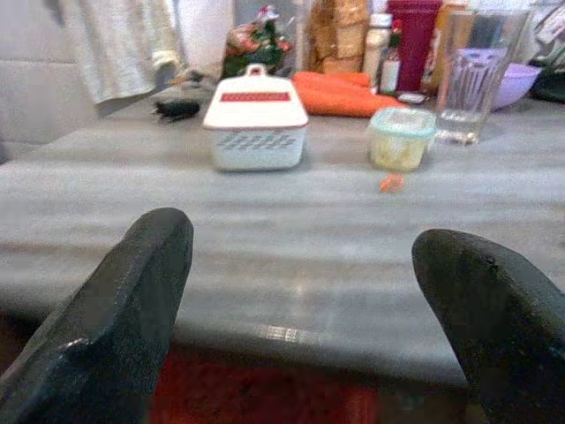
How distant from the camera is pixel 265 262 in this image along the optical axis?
24.1 cm

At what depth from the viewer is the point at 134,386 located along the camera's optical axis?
6.6 centimetres

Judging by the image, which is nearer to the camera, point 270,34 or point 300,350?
point 300,350

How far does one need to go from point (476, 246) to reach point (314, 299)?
140mm

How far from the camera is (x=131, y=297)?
6.3 cm

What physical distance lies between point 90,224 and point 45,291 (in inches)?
2.84

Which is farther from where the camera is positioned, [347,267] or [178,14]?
[178,14]

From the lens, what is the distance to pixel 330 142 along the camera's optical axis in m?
0.437

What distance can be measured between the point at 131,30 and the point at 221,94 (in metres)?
0.483

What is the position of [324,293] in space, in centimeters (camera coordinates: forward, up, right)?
(21.5, -4.9, 2.3)

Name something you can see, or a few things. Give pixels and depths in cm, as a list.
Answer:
- white box (255, 123): 33.3 cm

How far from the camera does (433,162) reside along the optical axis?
1.265 feet

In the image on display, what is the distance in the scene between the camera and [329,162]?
1.266ft

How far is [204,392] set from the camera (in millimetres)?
428

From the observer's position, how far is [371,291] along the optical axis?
0.217 meters

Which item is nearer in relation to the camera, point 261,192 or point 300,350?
point 300,350

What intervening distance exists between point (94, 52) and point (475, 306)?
895 millimetres

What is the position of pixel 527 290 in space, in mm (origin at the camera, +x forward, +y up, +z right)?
(65, -14, 44)
